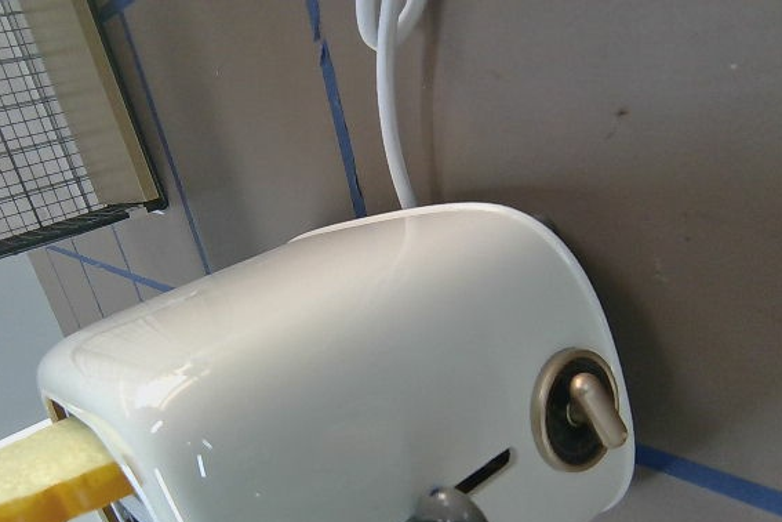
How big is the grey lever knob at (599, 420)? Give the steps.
Real span ≈ 2.6 cm
Opposite edges: (571, 381), (618, 446)
Span in the image = √((618 - 571)² + (446 - 381)²) = 80 px
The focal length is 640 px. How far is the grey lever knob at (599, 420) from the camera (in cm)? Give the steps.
Depth = focal length × real span / span in the image = 640 × 2.6 / 80 = 20.8 cm
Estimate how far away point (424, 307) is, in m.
0.189
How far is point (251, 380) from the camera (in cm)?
16.5
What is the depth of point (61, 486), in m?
0.196
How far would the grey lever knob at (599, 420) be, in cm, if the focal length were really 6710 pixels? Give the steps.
Depth = focal length × real span / span in the image = 6710 × 2.6 / 80 = 218.1 cm
